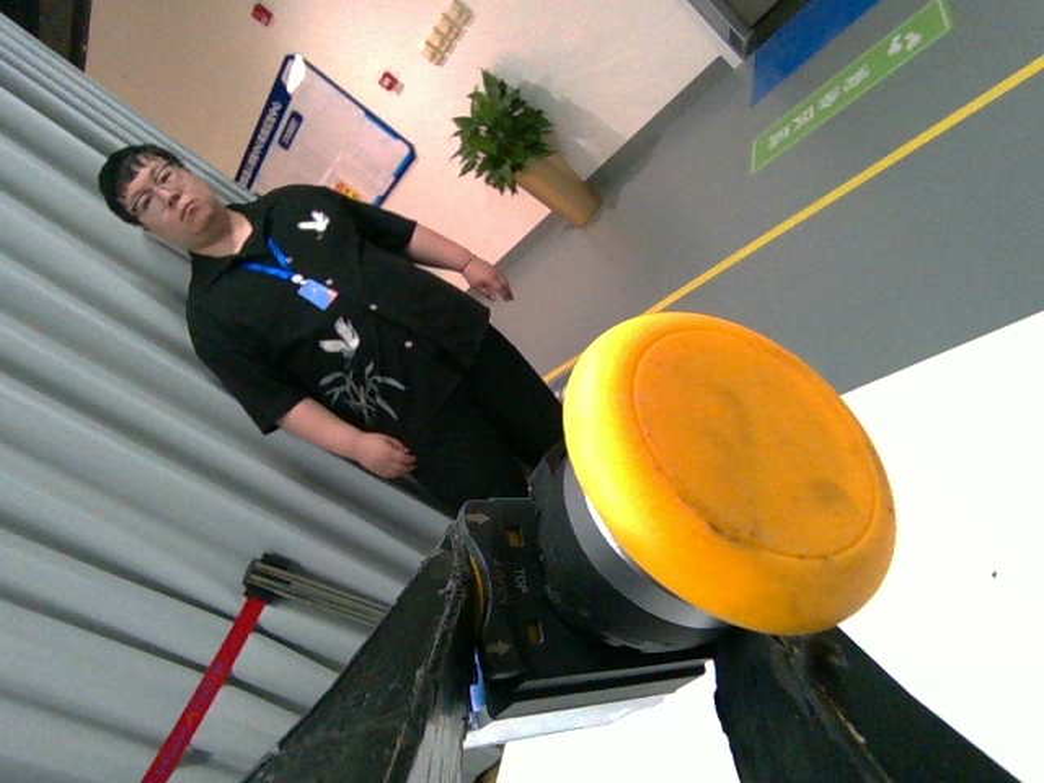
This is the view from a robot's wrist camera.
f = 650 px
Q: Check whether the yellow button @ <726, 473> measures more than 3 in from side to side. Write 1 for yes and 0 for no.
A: 0
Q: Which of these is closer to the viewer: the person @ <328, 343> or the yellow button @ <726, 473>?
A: Closer: the yellow button
